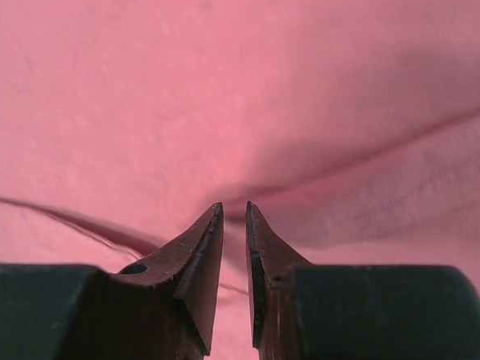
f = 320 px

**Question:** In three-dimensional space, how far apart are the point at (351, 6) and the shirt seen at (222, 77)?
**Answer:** I get 0.067 m.

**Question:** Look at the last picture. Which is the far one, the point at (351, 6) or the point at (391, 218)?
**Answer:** The point at (391, 218) is deeper.

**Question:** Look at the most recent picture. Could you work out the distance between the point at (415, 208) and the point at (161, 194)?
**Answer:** I'd say 0.141 m.

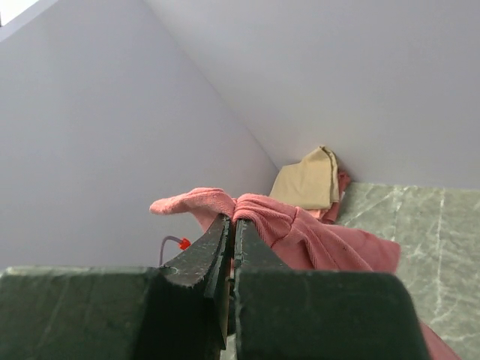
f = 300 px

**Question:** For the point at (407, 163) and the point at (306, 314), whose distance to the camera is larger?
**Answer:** My answer is the point at (407, 163).

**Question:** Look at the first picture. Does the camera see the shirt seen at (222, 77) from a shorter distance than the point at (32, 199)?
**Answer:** yes

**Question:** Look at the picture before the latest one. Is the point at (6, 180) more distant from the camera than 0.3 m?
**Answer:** no

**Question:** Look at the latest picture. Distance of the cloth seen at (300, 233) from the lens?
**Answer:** 0.146 m from the camera.

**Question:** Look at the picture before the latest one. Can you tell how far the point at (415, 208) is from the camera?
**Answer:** 0.166 m or so.

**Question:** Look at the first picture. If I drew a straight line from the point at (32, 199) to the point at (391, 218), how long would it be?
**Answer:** Approximately 0.217 m.

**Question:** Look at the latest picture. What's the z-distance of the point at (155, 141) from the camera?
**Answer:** Close to 0.871 m.

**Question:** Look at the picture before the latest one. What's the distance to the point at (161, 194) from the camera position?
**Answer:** 0.188 m.

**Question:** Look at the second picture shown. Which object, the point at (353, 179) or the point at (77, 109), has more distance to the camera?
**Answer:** The point at (353, 179) is the farther one.

